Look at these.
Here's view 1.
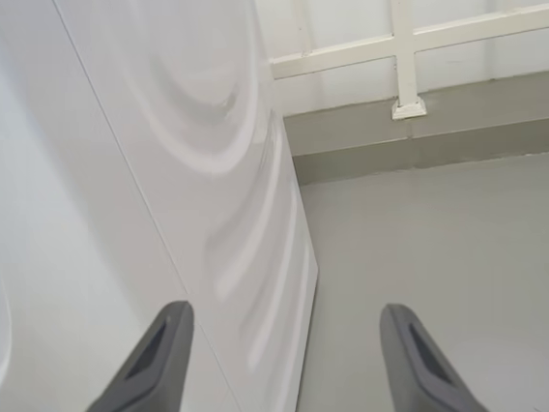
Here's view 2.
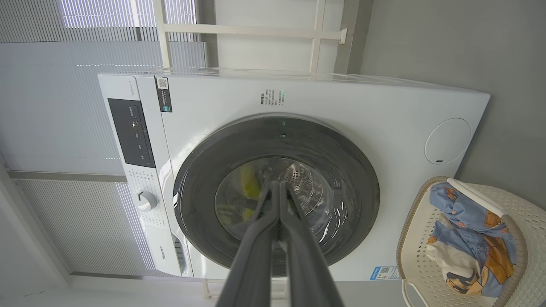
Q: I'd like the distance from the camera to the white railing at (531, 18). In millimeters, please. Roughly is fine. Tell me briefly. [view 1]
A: About 891 millimetres from the camera.
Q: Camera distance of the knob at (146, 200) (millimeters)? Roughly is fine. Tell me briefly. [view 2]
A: About 497 millimetres.
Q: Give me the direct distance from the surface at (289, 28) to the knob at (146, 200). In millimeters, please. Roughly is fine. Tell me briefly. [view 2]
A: I get 1062 millimetres.
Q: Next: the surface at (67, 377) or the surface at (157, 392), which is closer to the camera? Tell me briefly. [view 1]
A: It looks like the surface at (157, 392) is nearer.
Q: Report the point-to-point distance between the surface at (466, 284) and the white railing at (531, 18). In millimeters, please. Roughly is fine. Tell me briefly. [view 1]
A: 543 millimetres or so.
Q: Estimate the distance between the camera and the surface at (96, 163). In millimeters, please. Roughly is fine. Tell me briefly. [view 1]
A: Somewhere near 244 millimetres.
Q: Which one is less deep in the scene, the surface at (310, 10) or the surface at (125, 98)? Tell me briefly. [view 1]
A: The nearer one is the surface at (125, 98).
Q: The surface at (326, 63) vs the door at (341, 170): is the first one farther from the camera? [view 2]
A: yes
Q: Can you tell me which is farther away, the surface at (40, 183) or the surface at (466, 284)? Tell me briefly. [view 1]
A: The surface at (466, 284) is more distant.
